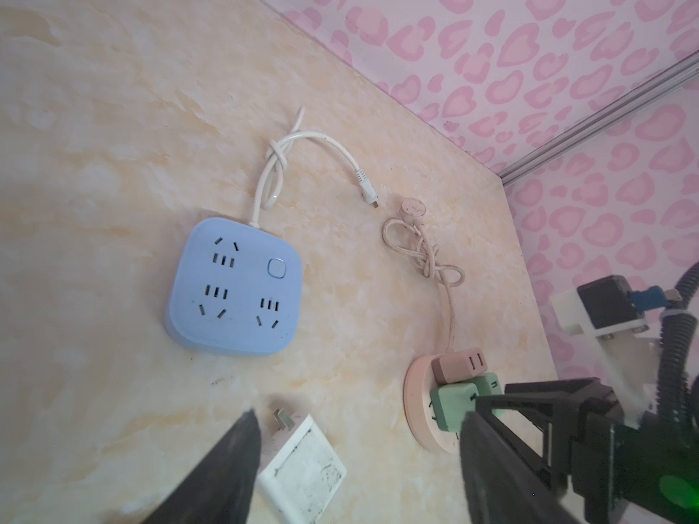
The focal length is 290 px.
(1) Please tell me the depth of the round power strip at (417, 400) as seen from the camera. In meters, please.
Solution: 0.317 meters
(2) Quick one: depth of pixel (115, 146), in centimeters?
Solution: 24.3 centimeters
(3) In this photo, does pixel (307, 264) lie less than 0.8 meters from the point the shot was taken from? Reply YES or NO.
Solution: YES
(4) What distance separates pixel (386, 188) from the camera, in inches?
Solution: 17.6 inches
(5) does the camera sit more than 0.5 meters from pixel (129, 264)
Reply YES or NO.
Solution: NO
